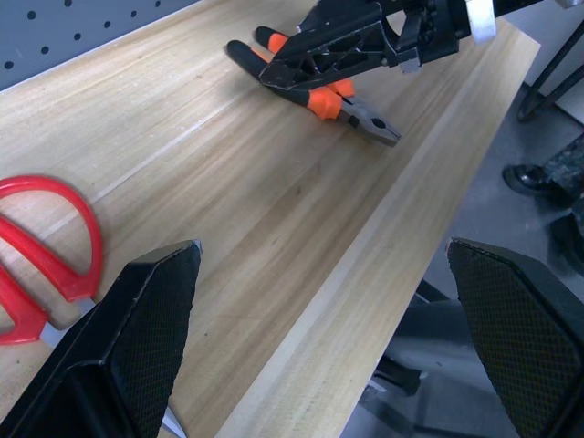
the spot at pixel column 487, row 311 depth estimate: 81mm
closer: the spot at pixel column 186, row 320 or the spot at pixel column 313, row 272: the spot at pixel column 186, row 320
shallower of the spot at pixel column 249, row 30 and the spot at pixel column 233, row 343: the spot at pixel column 233, row 343
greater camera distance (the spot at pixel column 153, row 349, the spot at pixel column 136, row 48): the spot at pixel column 136, row 48
